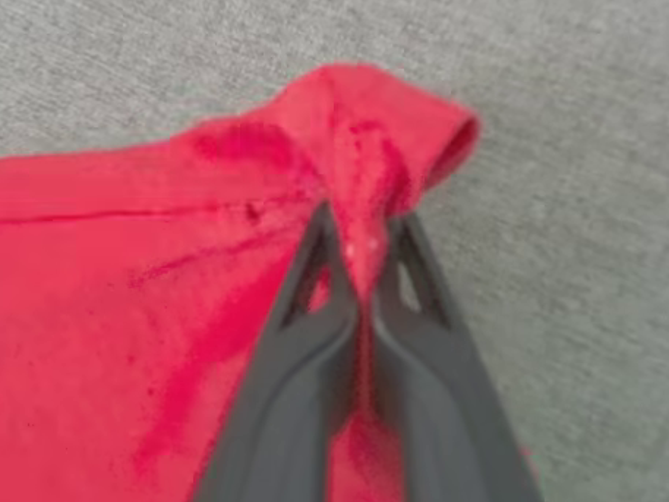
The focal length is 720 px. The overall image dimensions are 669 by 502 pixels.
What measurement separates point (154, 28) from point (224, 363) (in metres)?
0.074

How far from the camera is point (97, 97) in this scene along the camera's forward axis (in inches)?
6.03

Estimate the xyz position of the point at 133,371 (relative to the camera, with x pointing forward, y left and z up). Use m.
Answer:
(0.145, 0.040, -0.023)

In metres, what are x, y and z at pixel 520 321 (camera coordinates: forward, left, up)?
(0.142, -0.037, -0.014)

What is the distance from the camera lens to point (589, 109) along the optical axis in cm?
14.3

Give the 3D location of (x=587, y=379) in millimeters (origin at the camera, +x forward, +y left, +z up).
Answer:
(140, -49, -25)

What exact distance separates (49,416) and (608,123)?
0.417ft

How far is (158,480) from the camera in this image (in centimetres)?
14.2

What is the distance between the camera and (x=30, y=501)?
145 millimetres

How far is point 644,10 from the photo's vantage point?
0.473ft

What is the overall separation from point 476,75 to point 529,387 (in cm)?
6.4

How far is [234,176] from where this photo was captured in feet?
0.468

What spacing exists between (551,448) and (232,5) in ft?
0.369

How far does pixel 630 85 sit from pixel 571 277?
42 millimetres

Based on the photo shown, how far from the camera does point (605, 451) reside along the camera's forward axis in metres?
0.140

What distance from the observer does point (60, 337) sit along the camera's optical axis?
0.147m

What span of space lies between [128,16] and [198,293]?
2.50 inches

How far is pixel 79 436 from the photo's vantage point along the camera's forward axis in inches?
5.72
